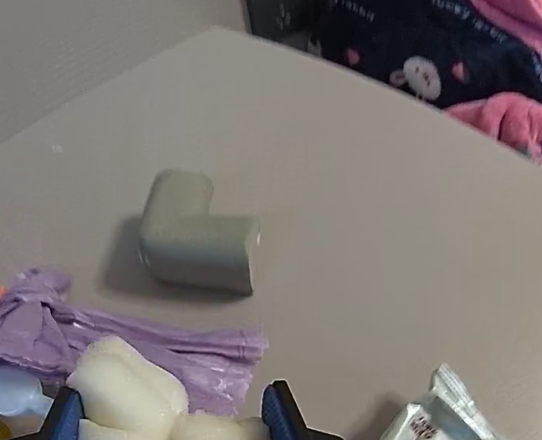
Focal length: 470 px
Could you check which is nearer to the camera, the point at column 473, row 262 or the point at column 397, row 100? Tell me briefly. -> That's the point at column 473, row 262.
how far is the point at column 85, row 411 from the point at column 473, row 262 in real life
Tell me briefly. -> Around 0.20 metres.
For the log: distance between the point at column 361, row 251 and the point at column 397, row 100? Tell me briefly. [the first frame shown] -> Around 0.15 metres.
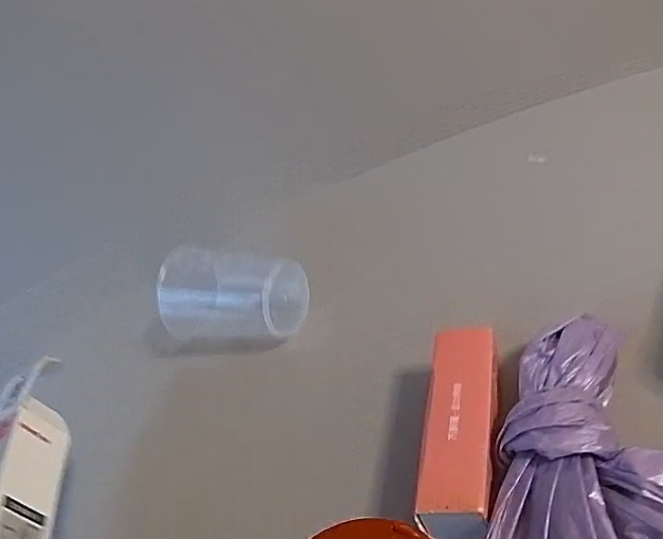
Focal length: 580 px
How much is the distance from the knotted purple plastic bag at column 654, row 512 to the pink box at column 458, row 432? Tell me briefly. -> About 0.06 metres.
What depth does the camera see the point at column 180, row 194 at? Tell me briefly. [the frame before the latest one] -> 0.24 metres, roughly.
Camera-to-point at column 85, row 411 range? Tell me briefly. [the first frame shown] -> I'd estimate 0.11 metres.
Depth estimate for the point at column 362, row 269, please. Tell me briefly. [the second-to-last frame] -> Close to 0.24 metres.
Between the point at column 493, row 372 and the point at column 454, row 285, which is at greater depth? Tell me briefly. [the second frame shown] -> The point at column 454, row 285 is the farther one.
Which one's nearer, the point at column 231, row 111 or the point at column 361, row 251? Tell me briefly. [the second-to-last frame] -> Going with the point at column 361, row 251.
